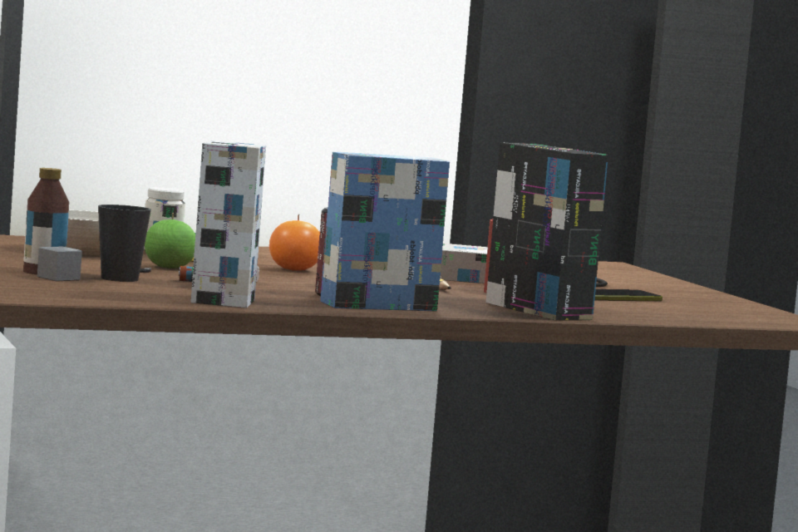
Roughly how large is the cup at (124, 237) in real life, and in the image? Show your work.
Physical span ≈ 10.6 cm
Opposite edges: (124, 205), (124, 281)
Span in the image = 281 − 205 = 76 px
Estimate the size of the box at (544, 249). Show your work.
Physical span ≈ 23.3 cm
Opposite edges: (538, 315), (554, 146)
Span in the image = √((554 − 538)² + (315 − 146)²) = 170 px
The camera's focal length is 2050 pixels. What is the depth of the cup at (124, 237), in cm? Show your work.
Distance = focal length × physical span / span in the image = 2050 × 10.6 / 76 = 285.9 cm
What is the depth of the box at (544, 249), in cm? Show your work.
Distance = focal length × physical span / span in the image = 2050 × 23.3 / 170 = 281.0 cm
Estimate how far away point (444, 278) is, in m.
3.157
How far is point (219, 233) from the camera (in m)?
2.663
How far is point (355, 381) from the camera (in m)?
6.830
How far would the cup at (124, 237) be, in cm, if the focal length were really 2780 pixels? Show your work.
Distance = focal length × physical span / span in the image = 2780 × 10.6 / 76 = 387.7 cm
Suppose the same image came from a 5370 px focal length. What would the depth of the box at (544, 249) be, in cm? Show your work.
Distance = focal length × physical span / span in the image = 5370 × 23.3 / 170 = 736.0 cm
